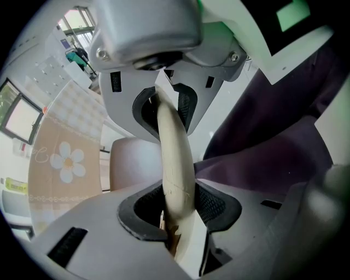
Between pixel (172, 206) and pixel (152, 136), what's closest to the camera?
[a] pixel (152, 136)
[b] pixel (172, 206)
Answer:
b
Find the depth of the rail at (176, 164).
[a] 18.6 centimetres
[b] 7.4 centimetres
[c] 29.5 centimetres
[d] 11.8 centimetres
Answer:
b
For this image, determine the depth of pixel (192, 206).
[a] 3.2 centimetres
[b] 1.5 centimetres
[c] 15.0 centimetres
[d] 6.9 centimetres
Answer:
d
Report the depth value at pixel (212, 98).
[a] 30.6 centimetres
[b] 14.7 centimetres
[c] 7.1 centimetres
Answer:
c
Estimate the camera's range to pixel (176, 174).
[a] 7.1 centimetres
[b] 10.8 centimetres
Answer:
a
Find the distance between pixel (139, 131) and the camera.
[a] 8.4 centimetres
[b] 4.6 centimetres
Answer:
a
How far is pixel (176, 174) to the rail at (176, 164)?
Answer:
0.9 centimetres
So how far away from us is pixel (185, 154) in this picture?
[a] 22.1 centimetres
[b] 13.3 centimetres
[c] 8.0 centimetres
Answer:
c
